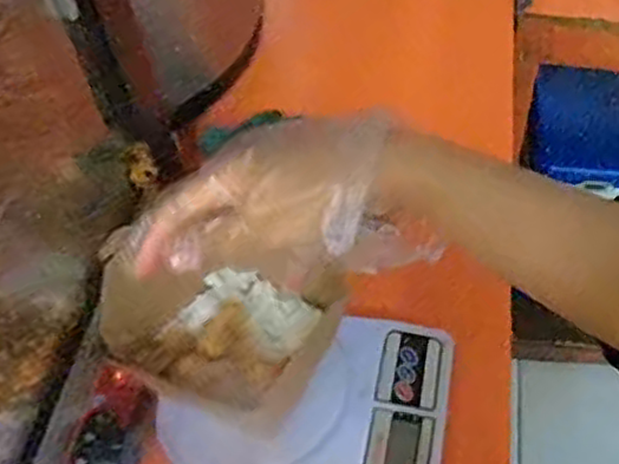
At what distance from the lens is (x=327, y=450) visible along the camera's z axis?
0.54 metres

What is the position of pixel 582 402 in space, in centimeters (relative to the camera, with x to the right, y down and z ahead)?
(19.8, 12.5, 53.6)

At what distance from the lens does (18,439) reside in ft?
1.51

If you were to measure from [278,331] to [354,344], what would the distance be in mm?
67

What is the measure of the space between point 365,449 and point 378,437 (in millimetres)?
12

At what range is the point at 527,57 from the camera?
2.857 ft

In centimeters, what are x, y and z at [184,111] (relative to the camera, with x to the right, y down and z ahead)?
(-10.2, -10.5, 70.3)

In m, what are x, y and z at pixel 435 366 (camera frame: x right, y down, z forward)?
(0.097, 0.103, 0.583)

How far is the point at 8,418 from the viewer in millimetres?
470

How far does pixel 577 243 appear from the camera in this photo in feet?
1.20

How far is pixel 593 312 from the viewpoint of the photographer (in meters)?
0.38

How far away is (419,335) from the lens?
1.954 ft

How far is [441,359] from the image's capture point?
1.935 feet

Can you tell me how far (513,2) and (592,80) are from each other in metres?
0.13

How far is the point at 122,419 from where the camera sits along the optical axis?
0.53 metres
